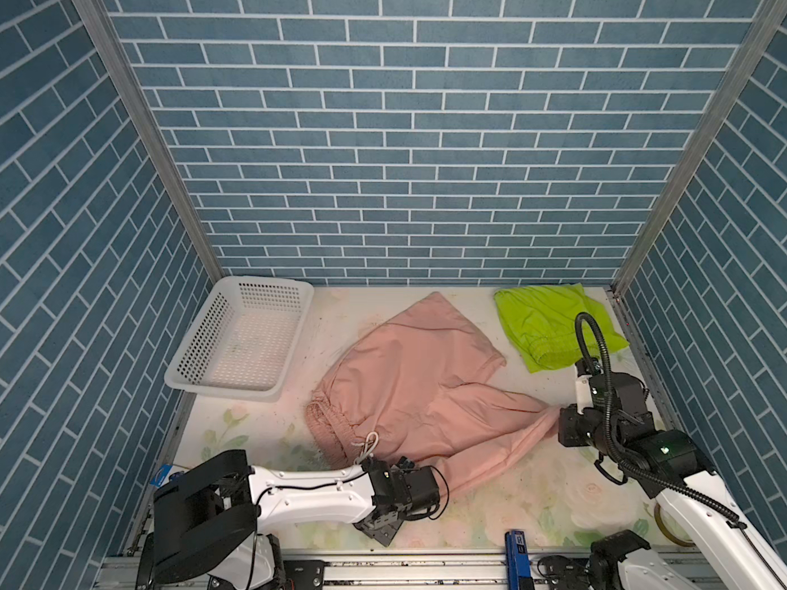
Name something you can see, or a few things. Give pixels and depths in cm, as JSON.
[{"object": "blue handheld tool", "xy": [516, 543], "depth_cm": 76.6}]
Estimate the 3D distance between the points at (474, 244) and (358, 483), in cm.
79.0
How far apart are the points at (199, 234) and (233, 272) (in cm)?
16.8
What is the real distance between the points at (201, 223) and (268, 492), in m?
0.886
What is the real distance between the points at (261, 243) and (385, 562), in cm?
86.2
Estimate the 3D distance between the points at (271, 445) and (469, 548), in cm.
46.9
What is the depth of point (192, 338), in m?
1.010
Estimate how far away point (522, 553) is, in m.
0.748
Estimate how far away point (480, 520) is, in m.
0.828
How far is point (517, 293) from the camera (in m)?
1.167
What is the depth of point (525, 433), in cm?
78.9
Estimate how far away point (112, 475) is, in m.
0.802
